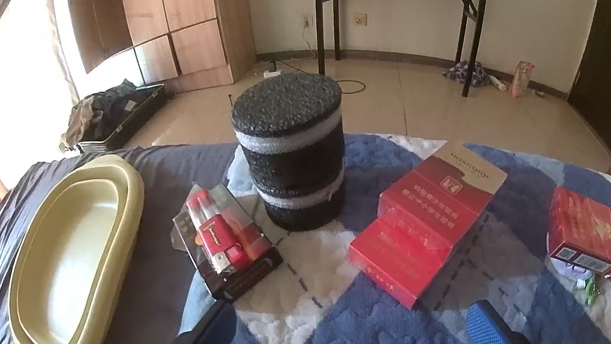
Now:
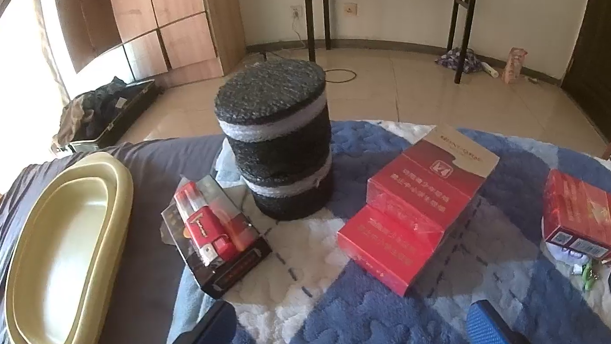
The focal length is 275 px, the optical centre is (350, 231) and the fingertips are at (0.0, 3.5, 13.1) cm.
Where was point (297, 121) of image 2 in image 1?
[313, 136]
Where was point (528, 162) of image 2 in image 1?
[534, 178]
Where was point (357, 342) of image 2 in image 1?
out of view
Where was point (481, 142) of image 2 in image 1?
[489, 158]
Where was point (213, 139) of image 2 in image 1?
[224, 148]
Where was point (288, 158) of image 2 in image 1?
[303, 171]
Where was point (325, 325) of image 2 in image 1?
[334, 335]
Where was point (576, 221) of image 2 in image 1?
[580, 237]
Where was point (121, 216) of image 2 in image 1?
[132, 220]
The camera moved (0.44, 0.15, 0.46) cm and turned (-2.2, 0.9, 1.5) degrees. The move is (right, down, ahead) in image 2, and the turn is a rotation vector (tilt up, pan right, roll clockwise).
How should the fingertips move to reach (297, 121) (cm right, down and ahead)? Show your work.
In image 1: (313, 136)
Lens distortion: small
With the camera's turn undone = (313, 136) rotated by (2.2, -0.9, -1.5) degrees = (305, 125)
Parallax in x = 305 - 297 = 8 px, too small to triangulate
Estimated depth ≈ 13.7 cm
Right of the camera ≈ -2.8 cm
Down from the camera ≈ -5.9 cm
From the fingertips = (right, down, depth) - fingertips = (-2.8, -5.9, 13.7) - (0.0, 3.5, 13.1) = (-2.8, -9.4, 0.6) cm
If I closed now, would that point be between the fingertips? no
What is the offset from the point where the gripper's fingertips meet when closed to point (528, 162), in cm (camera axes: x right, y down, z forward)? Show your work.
In image 1: (534, 178)
Lens distortion: too large to triangulate
Estimated depth ≈ 23.5 cm
Right of the camera ≈ 18.5 cm
Down from the camera ≈ -7.1 cm
From the fingertips = (right, down, depth) - fingertips = (18.5, -7.1, 23.5) - (0.0, 3.5, 13.1) = (18.5, -10.6, 10.4) cm
If I closed now, would that point be between the fingertips? no
